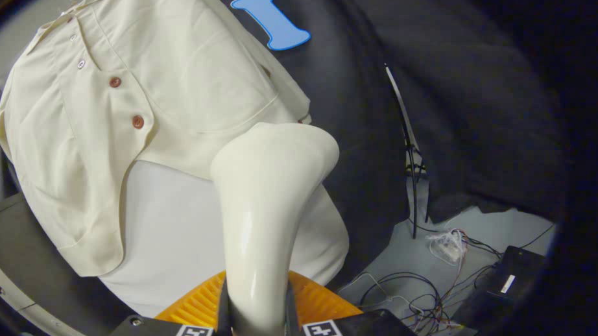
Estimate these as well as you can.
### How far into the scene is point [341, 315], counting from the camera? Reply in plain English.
The camera sees point [341, 315] at a depth of 7.7 cm.

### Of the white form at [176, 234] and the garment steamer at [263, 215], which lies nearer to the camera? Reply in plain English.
In this photo, of the white form at [176, 234] and the garment steamer at [263, 215], the one closer to the camera is the garment steamer.

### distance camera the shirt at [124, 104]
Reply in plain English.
From where the picture was taken, the shirt at [124, 104] is about 15.6 cm away.

